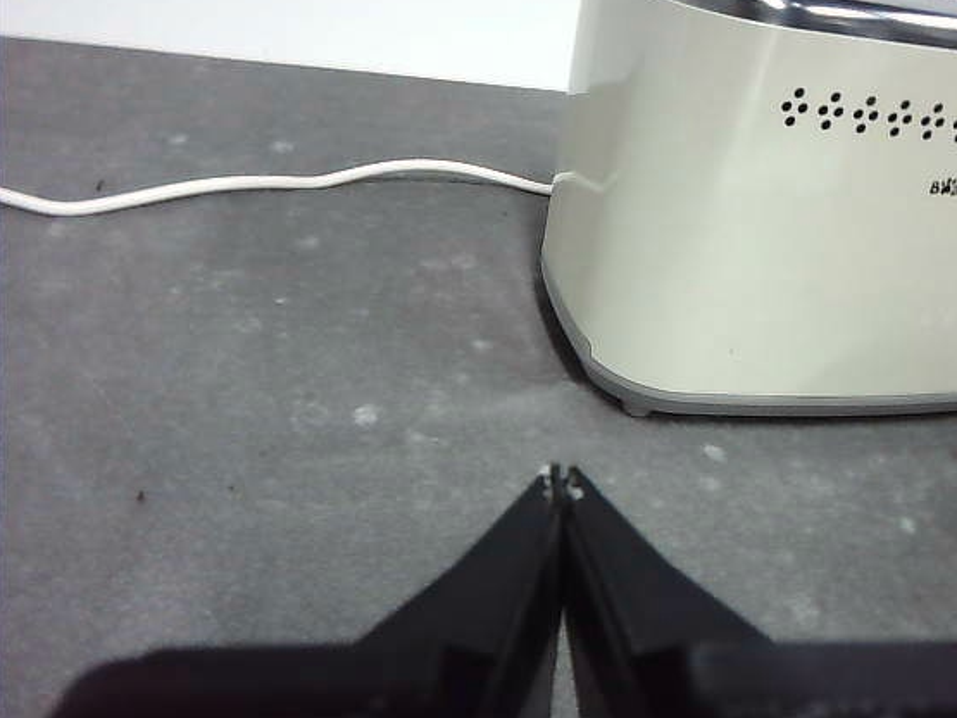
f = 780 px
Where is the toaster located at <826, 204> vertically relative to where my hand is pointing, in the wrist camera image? 1.7 cm up
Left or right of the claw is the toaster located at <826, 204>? right
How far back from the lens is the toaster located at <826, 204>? 28.5 cm
